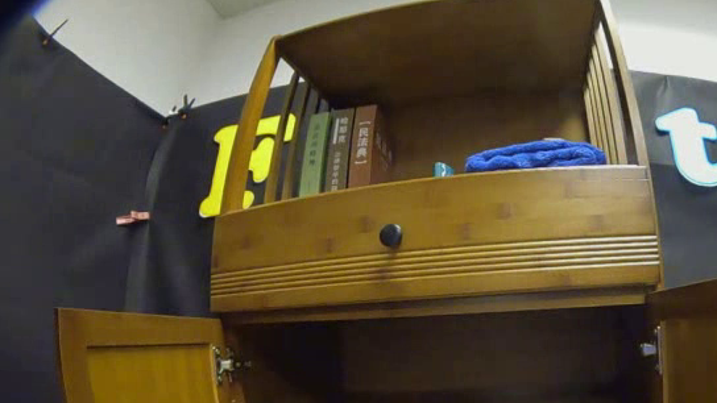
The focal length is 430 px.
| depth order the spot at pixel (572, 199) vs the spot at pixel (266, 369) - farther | spot at pixel (266, 369) |
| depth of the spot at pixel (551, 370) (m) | 0.75 |
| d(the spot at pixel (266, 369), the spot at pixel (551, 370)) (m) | 0.58 |
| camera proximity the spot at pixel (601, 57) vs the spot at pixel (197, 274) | spot at pixel (601, 57) |
